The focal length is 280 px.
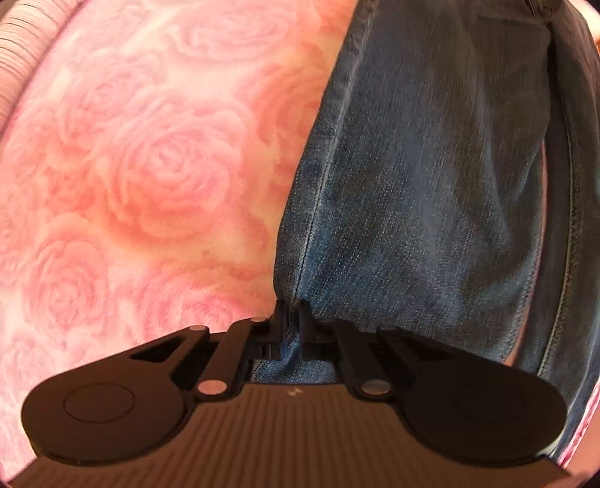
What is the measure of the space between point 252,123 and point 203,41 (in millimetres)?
101

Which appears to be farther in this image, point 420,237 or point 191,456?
point 420,237

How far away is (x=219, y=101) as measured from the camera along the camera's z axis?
6.99 inches

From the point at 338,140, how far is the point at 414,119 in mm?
46

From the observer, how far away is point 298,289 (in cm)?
13.7

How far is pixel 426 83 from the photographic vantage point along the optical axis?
0.136 meters

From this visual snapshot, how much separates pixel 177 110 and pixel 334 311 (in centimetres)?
17.3

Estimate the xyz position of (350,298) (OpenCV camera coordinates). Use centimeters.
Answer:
(2.9, 2.5, 13.7)

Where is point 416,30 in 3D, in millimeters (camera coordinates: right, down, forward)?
(84, -147, 136)

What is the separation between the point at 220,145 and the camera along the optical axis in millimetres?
176

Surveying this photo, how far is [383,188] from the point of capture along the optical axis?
0.136 metres

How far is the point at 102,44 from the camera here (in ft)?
0.632

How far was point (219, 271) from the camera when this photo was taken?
0.171 meters

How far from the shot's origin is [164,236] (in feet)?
0.572

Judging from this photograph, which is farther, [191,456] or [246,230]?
[246,230]

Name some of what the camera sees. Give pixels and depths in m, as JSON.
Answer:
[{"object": "pink rose-patterned blanket", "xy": [149, 169], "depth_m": 0.177}]

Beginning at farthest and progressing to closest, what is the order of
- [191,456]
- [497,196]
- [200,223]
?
[200,223] → [497,196] → [191,456]

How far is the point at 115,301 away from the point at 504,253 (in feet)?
0.850
